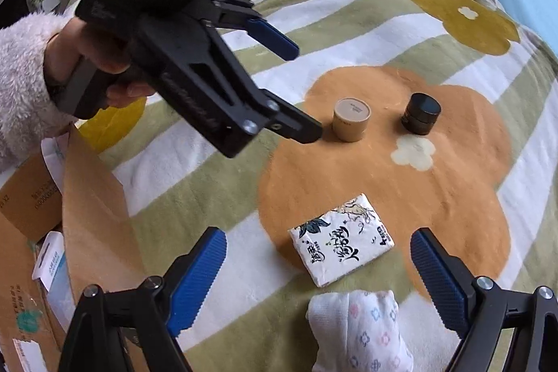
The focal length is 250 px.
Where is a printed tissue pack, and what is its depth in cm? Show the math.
Pixel: (341, 238)
Opposite edges: (302, 261), (380, 218)
Size in the image = sqrt((380 - 302)**2 + (261 - 218)**2) = 89 px
Physical size ~ 6.2 cm
Distance = focal length * physical size / size in the image = 250 * 6.2 / 89 = 17.4 cm
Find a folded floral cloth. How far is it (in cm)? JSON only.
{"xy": [358, 335], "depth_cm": 11.9}
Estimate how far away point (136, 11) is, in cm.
7.0
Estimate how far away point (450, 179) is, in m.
0.204
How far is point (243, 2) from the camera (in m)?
0.164
